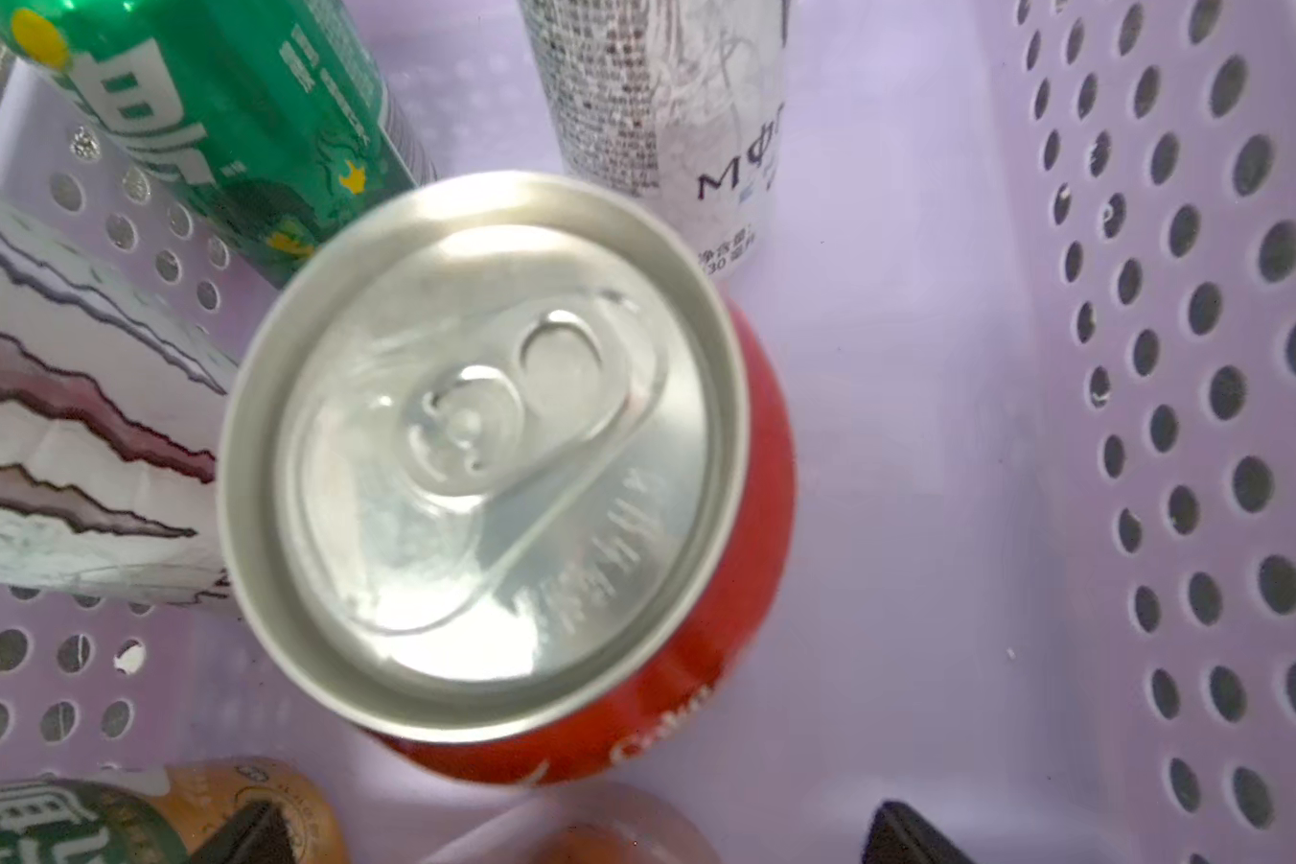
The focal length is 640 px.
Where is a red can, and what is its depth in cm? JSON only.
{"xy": [513, 471], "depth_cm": 6.4}
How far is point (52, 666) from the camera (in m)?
0.155
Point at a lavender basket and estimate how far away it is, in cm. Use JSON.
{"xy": [1145, 627], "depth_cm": 12.2}
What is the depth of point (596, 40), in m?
0.116
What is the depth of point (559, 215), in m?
0.070
